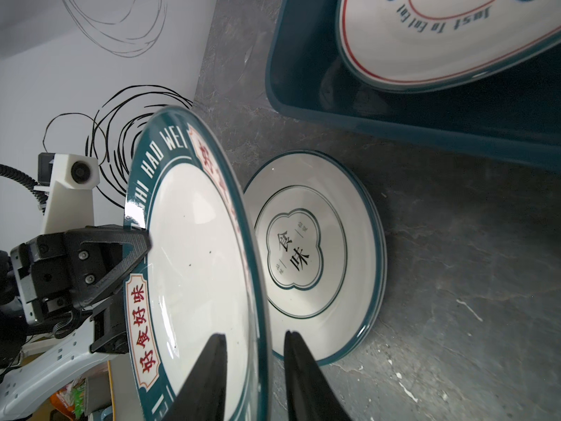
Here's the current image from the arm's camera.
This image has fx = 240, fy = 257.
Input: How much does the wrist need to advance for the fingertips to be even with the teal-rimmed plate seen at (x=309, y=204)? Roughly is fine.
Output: 16 cm
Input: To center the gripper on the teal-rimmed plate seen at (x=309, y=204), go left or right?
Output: Right
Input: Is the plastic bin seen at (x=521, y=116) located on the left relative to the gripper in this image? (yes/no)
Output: No
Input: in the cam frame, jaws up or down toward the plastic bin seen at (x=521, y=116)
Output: Up
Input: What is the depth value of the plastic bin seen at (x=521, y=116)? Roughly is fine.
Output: 14 cm
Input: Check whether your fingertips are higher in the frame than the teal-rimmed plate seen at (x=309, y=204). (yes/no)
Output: No
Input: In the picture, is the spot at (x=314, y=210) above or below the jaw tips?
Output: Above
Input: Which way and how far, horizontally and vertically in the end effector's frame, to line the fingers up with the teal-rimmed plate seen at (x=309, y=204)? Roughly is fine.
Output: Right 6 cm, down 2 cm
